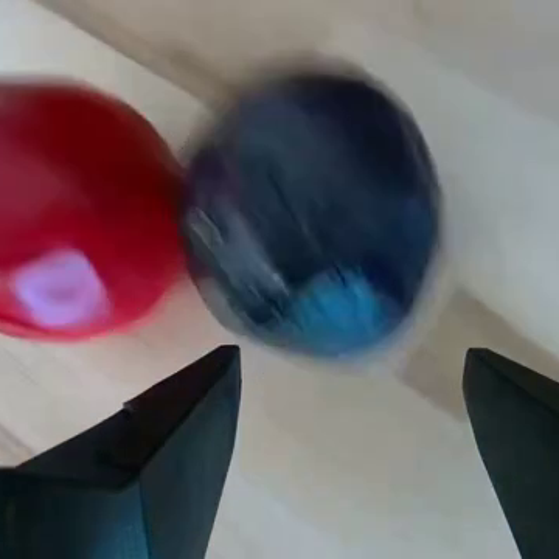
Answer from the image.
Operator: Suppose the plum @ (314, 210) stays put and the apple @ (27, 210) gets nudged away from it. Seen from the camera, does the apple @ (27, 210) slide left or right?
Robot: Left
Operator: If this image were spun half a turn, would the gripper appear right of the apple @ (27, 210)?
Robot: No
